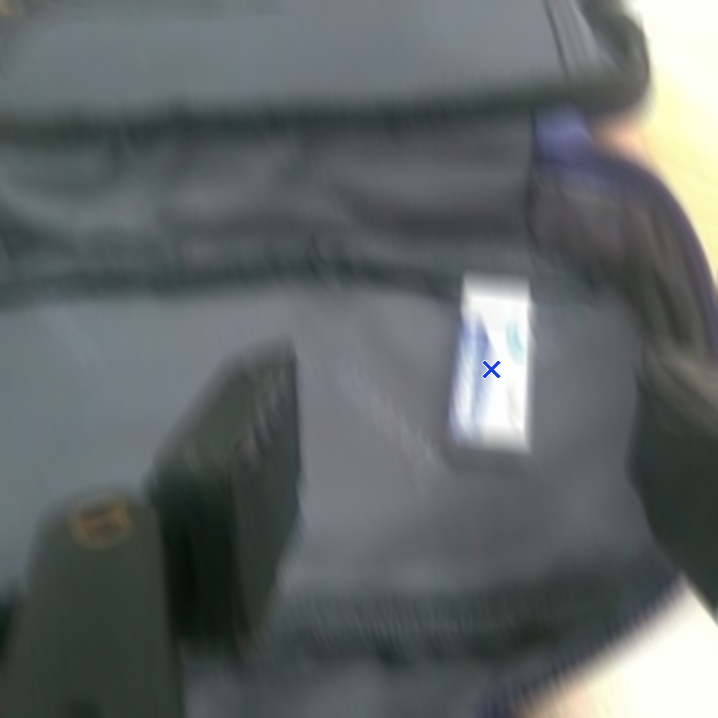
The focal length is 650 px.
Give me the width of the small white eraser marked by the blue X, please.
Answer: About 0.6 inches
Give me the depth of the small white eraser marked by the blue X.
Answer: About 6.1 inches
